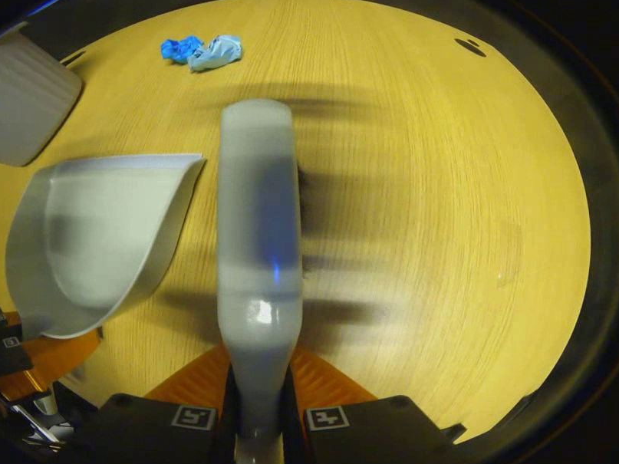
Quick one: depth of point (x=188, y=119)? About 15.5 cm
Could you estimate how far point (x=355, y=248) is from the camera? About 14.3 cm
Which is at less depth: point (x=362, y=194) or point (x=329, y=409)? Point (x=329, y=409)
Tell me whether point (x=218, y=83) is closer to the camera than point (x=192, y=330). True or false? False
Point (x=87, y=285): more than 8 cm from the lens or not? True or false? True
